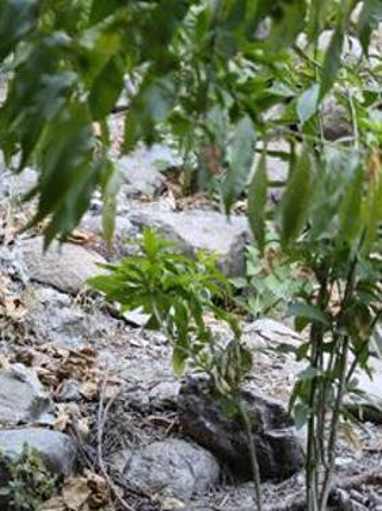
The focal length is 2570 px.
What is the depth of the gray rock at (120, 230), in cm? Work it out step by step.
Opposite edges: (80, 221), (136, 232)
Real size ≈ 36.4 cm
Size in pixels = √((136 - 80)² + (232 - 221)²) = 57 px
Distance from the camera = focal length · real size / size in pixels = 2570 · 36.4 / 57 = 1641.2 cm
